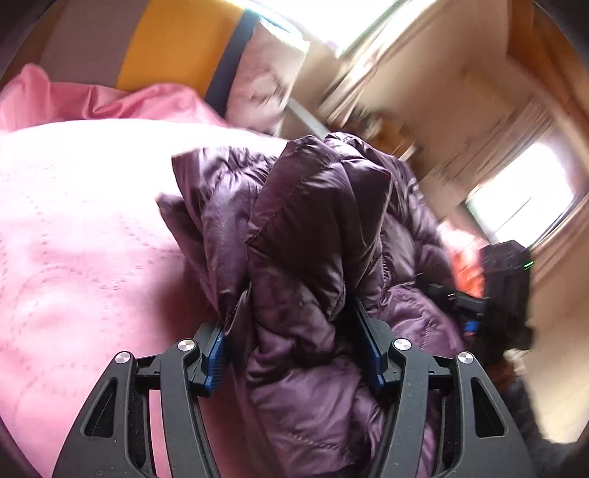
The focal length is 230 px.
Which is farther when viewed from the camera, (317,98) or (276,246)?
(317,98)

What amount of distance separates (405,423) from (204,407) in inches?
5.57

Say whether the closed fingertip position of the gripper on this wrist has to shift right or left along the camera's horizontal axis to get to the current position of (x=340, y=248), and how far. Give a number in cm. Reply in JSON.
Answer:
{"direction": "right", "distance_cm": 2.0}

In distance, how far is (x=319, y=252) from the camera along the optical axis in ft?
0.309

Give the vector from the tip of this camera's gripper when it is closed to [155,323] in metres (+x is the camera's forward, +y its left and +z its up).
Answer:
(0.010, 0.105, -0.024)

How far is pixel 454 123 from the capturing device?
1.812m

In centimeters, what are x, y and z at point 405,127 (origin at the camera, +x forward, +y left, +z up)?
(208.1, -123.0, 131.2)

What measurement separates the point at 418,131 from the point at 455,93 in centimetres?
70.3

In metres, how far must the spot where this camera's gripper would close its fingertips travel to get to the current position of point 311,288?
0.037

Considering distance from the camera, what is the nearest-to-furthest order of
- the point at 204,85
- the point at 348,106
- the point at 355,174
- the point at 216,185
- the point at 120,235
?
the point at 355,174, the point at 216,185, the point at 120,235, the point at 204,85, the point at 348,106

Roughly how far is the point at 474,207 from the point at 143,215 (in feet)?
9.813

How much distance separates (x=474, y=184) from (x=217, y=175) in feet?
9.366

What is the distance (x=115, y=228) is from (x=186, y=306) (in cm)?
9.9

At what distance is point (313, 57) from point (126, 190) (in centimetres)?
146.6

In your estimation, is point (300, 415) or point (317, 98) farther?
point (317, 98)

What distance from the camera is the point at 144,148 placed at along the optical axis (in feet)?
0.753

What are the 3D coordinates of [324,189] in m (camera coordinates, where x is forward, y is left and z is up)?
(0.089, -0.012, 0.022)

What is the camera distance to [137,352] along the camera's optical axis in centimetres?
11.8

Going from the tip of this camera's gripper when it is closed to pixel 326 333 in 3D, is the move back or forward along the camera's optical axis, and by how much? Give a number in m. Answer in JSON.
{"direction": "back", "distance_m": 0.035}

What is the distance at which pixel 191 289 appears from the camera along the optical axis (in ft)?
0.582

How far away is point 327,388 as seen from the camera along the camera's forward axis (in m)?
0.085

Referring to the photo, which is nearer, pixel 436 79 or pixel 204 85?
pixel 204 85

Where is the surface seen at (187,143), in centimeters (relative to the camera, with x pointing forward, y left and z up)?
(29.3, 16.3, 15.4)

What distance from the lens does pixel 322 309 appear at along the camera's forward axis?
0.098m

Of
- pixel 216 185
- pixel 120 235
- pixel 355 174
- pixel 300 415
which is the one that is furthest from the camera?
pixel 120 235

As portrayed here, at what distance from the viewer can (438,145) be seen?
6.736 feet

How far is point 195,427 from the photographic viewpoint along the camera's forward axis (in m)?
0.040
